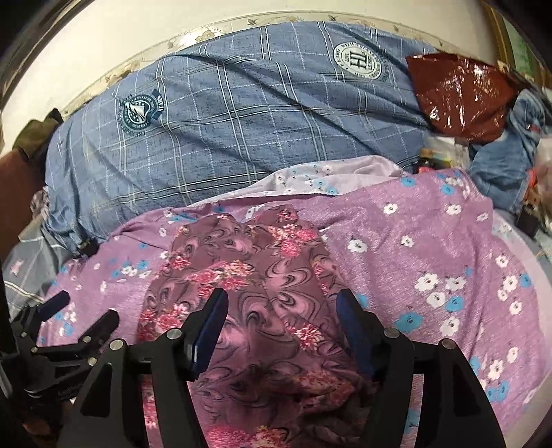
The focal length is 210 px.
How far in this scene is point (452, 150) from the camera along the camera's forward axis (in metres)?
0.329

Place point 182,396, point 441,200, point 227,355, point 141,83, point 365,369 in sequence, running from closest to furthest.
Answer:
point 182,396, point 365,369, point 227,355, point 441,200, point 141,83

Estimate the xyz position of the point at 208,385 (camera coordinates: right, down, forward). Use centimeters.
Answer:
(-4.9, 10.5, 11.6)

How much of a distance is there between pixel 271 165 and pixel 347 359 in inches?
15.23

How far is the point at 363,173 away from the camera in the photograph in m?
0.377

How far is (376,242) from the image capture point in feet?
0.832

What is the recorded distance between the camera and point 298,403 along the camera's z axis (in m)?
0.108

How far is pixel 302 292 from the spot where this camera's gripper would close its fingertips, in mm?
65

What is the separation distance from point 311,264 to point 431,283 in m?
0.138

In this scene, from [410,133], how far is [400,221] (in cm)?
31.8

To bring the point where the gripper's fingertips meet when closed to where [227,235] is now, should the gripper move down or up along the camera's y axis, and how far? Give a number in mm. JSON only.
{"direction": "up", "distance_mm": 37}

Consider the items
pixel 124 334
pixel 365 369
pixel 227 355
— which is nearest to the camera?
pixel 365 369

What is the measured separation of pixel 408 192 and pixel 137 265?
48.4 centimetres

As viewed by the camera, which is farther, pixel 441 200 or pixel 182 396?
pixel 441 200

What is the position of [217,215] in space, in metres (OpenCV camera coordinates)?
(-0.082, -0.027, 0.274)

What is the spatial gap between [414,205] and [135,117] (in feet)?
2.065

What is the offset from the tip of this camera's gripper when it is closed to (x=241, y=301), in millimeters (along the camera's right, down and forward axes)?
(-35, 22, 52)

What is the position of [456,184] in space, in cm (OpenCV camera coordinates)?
(30.8, -8.9, 26.5)

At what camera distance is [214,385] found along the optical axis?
0.381 feet

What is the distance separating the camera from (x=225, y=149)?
416 mm

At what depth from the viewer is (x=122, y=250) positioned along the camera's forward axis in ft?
1.242

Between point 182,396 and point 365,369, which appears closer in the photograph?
point 182,396

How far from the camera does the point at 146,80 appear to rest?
1.167ft

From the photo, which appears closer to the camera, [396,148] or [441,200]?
[441,200]

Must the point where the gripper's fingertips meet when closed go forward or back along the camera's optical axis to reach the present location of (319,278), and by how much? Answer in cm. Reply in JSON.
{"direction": "forward", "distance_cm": 7.5}

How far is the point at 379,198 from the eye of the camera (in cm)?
31.2

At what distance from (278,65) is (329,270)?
0.432 m
